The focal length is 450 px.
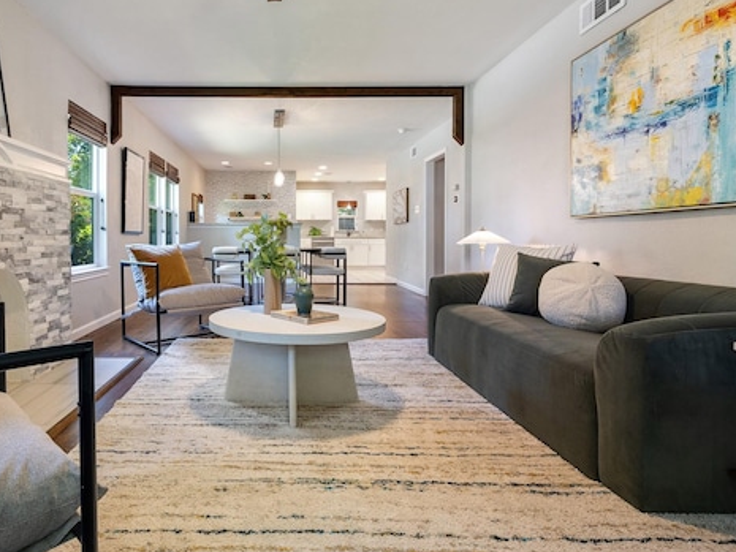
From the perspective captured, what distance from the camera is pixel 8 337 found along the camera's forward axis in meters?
2.68

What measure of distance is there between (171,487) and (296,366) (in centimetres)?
88

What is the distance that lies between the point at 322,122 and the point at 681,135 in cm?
468

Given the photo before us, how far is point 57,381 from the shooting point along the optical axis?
9.04ft

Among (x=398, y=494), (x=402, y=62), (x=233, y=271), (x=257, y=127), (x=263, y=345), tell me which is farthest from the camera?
(x=257, y=127)

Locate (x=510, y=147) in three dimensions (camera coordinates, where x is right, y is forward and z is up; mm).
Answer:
(1286, 4132, 1173)

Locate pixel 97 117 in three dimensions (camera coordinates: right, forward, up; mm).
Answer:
(-2666, 4257, 1560)

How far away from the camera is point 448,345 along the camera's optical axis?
120 inches

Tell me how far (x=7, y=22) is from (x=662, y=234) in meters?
4.21

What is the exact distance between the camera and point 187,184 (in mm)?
8680

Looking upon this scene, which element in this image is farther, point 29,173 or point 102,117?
point 102,117

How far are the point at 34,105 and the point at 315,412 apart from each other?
3002 millimetres

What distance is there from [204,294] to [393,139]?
190 inches

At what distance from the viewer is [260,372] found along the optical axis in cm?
241

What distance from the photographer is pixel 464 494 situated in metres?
1.63

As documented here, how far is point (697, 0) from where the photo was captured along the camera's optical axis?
2.19m

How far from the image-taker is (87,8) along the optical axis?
9.81ft

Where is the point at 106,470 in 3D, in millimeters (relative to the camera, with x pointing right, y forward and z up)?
(-983, 1697, -727)

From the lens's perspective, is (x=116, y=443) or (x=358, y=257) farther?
(x=358, y=257)

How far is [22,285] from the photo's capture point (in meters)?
2.60

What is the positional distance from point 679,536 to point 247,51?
13.5 feet

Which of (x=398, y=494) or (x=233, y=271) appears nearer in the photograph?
(x=398, y=494)

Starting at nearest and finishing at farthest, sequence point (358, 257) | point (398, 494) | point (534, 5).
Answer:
1. point (398, 494)
2. point (534, 5)
3. point (358, 257)
